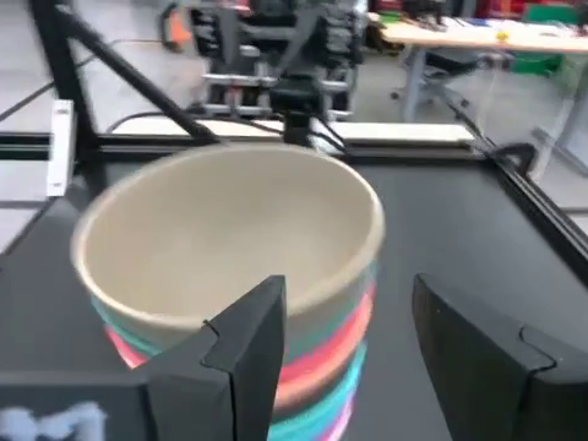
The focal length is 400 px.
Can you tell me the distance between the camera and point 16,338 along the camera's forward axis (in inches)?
15.59

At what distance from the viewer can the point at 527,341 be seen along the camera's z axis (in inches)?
2.55

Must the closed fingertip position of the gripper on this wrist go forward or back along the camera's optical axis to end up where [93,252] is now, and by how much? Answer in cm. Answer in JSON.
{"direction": "forward", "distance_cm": 8.6}

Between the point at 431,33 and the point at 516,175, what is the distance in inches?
68.58

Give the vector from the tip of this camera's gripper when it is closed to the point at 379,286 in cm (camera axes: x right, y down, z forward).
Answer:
(8.7, 5.9, 35.9)

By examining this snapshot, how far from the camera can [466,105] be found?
3258 millimetres

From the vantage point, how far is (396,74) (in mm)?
3860

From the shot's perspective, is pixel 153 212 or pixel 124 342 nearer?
pixel 124 342

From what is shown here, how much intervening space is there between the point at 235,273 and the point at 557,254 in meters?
0.474

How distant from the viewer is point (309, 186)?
0.845 ft

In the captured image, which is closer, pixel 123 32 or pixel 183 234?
pixel 183 234

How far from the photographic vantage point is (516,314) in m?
0.438

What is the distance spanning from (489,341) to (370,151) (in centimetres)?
68.1

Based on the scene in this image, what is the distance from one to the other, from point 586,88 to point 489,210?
2591mm

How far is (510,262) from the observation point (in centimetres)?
50.7

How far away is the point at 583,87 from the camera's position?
247.6 centimetres

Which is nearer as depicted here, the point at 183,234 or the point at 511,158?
the point at 183,234

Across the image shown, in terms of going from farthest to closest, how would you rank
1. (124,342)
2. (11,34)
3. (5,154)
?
(11,34) > (5,154) > (124,342)

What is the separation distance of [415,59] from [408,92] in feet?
0.669

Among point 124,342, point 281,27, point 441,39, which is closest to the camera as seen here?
point 124,342

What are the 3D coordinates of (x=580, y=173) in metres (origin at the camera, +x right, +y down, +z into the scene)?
(1.839, -0.303, 2.442)

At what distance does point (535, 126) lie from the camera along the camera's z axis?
297.2 centimetres

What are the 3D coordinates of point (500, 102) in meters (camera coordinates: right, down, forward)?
(1.809, -1.036, 3.371)

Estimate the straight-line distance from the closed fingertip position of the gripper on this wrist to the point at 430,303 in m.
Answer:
0.025

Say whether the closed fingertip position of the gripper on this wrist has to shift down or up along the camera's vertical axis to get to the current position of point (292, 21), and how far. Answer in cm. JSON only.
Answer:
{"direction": "up", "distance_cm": 23.2}

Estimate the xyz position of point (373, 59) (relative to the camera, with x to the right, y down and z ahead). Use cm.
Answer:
(77.0, -156.5, 380.5)

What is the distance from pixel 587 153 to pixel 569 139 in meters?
0.202
